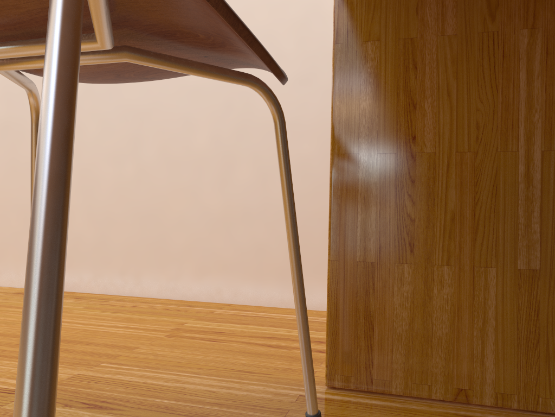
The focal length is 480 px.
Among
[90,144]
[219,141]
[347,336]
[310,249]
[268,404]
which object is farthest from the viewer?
[90,144]

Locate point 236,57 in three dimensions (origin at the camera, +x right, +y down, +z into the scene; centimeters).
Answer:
(-4, -13, 41)

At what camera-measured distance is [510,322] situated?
0.58 m

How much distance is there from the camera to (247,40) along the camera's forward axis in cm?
30

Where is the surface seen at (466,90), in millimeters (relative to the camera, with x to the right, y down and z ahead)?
(238, -148, 605)

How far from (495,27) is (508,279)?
1.02 feet

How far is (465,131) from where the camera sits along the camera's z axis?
0.60m

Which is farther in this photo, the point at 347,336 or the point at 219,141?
the point at 219,141

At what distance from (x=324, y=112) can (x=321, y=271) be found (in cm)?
41

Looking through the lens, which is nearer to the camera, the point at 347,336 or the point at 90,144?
the point at 347,336

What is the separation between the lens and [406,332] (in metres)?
0.61

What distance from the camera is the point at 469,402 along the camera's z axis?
1.93ft

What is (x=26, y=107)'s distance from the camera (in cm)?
151

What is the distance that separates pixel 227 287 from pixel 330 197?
0.72 metres

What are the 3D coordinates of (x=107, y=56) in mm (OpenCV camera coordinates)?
(-130, -116, 368)

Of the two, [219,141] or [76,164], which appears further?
[76,164]

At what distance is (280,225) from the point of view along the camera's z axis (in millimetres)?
1268

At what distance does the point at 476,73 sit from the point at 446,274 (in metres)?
0.25

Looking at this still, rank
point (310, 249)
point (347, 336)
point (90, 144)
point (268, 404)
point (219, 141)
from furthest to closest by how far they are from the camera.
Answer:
point (90, 144) > point (219, 141) > point (310, 249) > point (347, 336) > point (268, 404)

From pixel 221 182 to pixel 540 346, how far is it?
91 cm

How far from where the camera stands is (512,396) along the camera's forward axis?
58 cm

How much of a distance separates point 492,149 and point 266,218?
2.46 feet

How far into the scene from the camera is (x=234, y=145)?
1313mm
